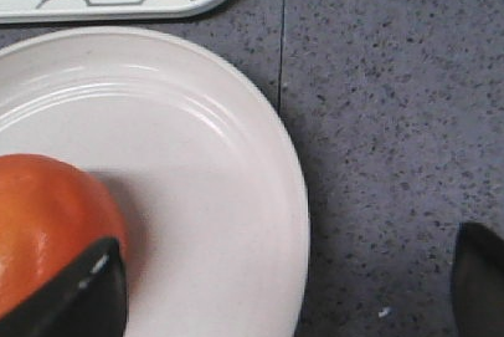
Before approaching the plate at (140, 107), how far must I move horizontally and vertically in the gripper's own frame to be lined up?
Left by 6.8 cm, down by 2.4 cm.
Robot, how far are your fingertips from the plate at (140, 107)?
~17.3 cm.
